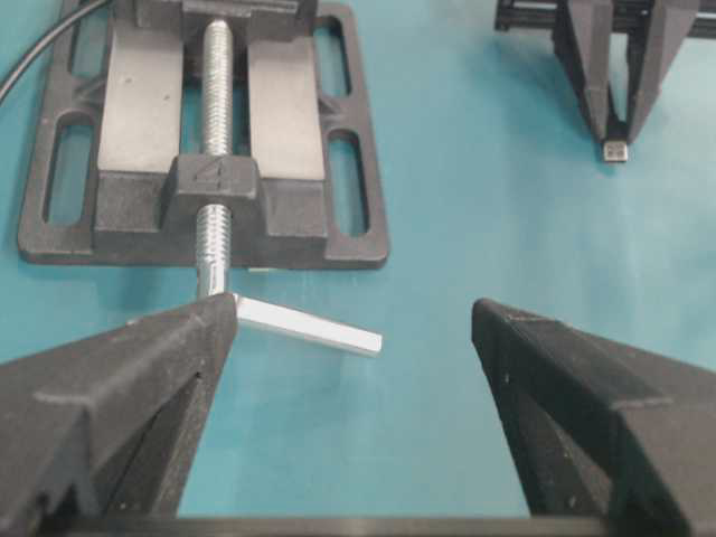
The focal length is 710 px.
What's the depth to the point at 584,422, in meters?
0.103 meters
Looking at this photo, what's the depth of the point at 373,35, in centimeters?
43.7 centimeters
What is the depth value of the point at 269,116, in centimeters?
34.3 centimeters
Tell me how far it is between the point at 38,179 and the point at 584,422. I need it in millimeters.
283 millimeters
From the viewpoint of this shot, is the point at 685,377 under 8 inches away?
yes
